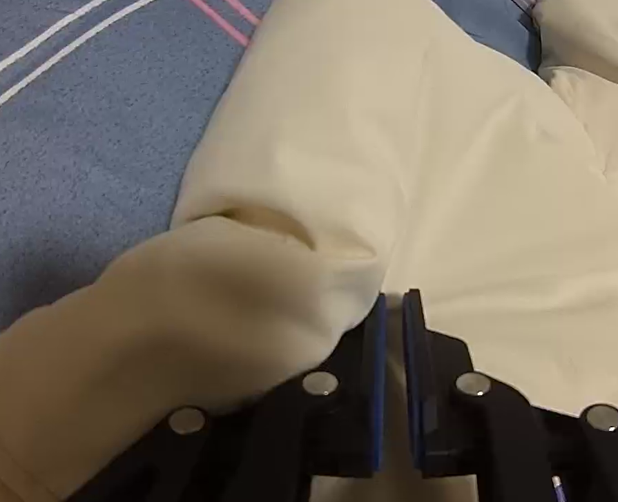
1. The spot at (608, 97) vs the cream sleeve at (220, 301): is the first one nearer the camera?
nope
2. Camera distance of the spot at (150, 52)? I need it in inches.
5.4 in
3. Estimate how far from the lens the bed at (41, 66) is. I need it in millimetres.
117 mm
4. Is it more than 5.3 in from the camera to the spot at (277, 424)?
nope
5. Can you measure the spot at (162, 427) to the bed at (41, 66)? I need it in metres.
0.122 m
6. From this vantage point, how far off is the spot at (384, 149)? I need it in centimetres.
12.8 cm
